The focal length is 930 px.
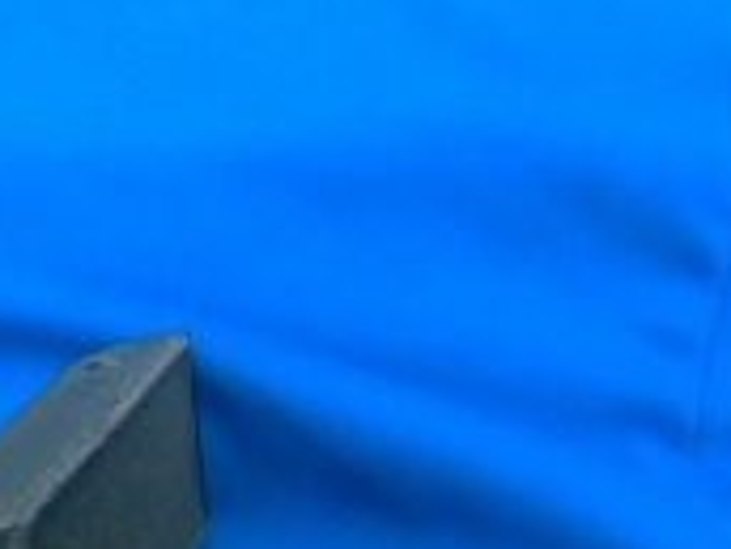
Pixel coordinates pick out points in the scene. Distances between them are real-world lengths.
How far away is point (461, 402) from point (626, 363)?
0.021 metres

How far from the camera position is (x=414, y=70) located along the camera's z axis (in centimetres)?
13.3

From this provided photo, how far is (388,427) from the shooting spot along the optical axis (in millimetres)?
100

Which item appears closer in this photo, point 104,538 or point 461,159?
point 104,538

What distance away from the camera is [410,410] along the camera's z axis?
0.102m

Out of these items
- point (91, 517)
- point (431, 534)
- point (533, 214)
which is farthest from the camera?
point (533, 214)

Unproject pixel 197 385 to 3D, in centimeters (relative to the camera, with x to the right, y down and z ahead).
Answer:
(-1.9, 1.3, 10.7)

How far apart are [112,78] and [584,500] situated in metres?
0.088

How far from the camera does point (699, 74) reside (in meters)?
0.131

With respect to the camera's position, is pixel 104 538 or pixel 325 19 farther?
pixel 325 19

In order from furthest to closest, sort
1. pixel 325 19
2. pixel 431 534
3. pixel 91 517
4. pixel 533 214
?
pixel 325 19, pixel 533 214, pixel 431 534, pixel 91 517

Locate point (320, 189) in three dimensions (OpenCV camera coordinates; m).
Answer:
(-0.005, -0.011, 0.122)

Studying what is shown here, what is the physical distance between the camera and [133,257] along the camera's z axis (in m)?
0.119

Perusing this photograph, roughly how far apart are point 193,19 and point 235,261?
44mm

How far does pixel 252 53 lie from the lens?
0.450 feet

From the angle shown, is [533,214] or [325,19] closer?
[533,214]

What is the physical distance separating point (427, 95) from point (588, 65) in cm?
2.4

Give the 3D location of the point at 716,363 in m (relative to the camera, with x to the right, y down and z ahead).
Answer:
(0.043, 0.011, 0.108)

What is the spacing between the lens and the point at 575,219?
11.9 cm

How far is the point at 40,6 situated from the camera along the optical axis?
146 millimetres

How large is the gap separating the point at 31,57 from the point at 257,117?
0.118ft

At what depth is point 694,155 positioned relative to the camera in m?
0.122

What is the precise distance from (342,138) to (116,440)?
0.058 metres
